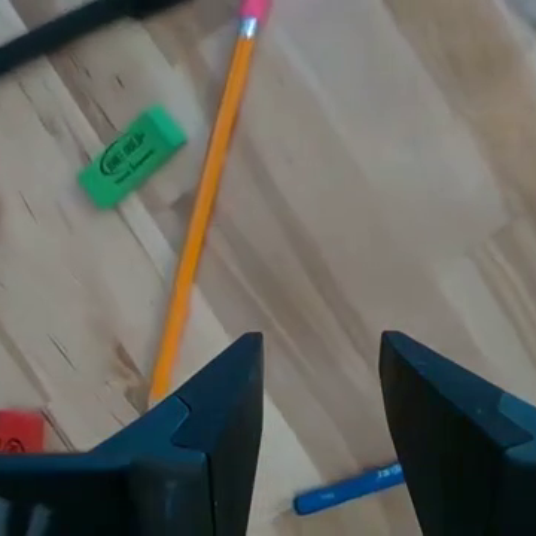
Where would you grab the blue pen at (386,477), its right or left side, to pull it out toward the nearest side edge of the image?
Right
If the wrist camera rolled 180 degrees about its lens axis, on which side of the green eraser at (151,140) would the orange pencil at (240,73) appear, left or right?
Left
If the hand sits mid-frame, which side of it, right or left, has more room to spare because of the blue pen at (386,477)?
Left
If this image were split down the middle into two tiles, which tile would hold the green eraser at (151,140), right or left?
Left
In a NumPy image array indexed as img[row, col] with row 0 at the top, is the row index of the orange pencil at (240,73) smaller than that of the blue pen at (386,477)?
Yes
